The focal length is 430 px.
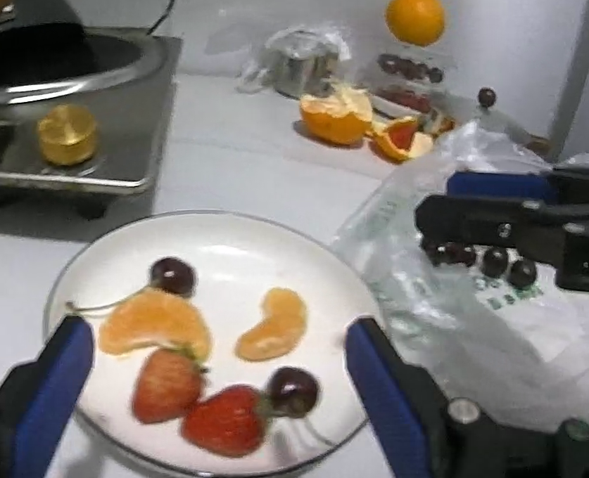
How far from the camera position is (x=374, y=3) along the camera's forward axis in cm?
68.6

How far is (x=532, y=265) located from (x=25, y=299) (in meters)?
0.407

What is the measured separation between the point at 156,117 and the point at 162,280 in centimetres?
13.2

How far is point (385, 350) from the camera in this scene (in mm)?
100

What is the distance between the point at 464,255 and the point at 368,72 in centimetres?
42.2

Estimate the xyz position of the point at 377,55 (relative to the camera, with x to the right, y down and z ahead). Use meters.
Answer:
(0.143, -0.290, 0.644)

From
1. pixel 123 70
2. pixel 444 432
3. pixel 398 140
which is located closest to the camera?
pixel 444 432

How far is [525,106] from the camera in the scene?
91.4 centimetres

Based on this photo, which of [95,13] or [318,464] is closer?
[318,464]

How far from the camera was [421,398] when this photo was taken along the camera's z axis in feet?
0.272

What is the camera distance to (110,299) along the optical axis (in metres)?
0.232

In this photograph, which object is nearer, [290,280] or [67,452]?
[67,452]

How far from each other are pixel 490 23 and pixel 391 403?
0.922 m

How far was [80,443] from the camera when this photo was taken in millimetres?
171

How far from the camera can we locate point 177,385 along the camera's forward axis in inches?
7.01

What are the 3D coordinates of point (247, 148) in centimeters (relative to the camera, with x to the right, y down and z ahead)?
(-5.1, -10.0, 47.0)

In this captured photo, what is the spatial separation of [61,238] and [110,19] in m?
0.477

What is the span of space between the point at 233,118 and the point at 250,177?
15.8cm

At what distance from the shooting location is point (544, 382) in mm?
269

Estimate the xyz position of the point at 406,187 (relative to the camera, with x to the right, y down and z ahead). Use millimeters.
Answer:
(91, -40, 341)

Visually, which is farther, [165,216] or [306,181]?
[306,181]

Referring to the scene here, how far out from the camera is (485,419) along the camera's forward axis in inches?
2.99

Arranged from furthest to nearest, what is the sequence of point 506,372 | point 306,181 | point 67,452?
point 306,181, point 506,372, point 67,452
